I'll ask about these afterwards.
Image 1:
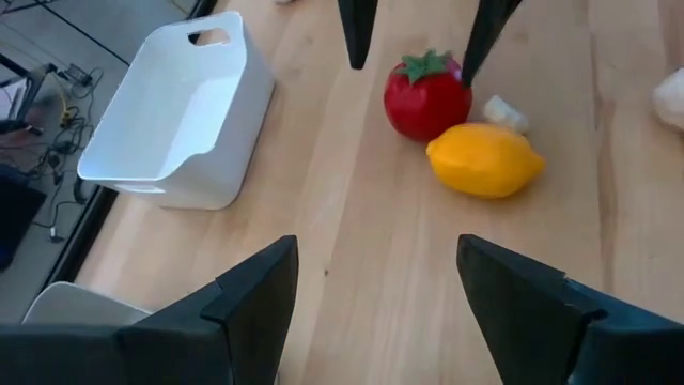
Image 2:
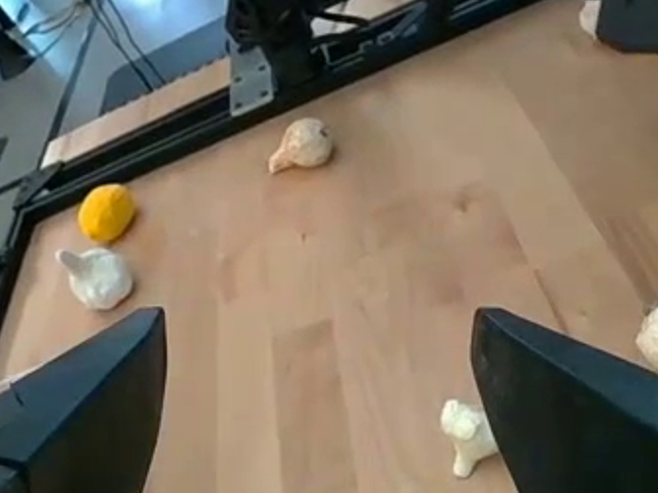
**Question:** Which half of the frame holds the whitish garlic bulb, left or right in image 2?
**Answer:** left

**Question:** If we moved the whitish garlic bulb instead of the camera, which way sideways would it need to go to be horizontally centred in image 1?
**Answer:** left

